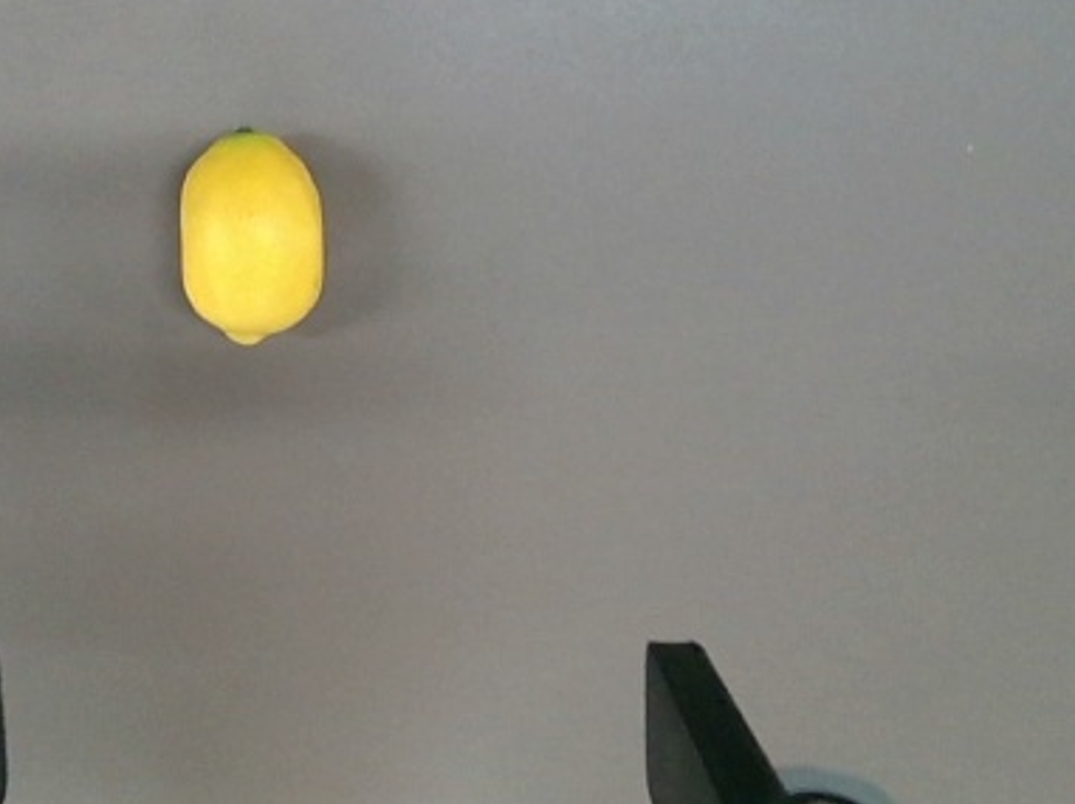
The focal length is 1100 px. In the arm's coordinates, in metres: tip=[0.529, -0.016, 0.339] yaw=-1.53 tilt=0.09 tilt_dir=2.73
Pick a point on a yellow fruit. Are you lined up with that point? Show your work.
Yellow fruit: at (255, 249)
Spot straight below the gripper: (394, 252)
Offset right in the image ≈ -0.052 m
Offset up in the image ≈ 0.014 m
Image right, in the arm's axes = (cos(yaw), sin(yaw)) = (cos(-1.53), sin(-1.53)) = (0.041, -0.999)
Image up, in the arm's axes = (-sin(yaw), cos(yaw)) = (0.999, 0.041)
Move = offset right · image right + offset up · image up = -0.052 · (0.041, -0.999) + 0.014 · (0.999, 0.041) = (0.012, 0.053) m
Goal = tip + move = (0.529, -0.016) + (0.012, 0.053) = (0.541, 0.037) m
Length of the move = √(0.012² + 0.053²) = 0.054 m
Lined up (within 0.02 m)? 0.054 ≥ 0.02, so no
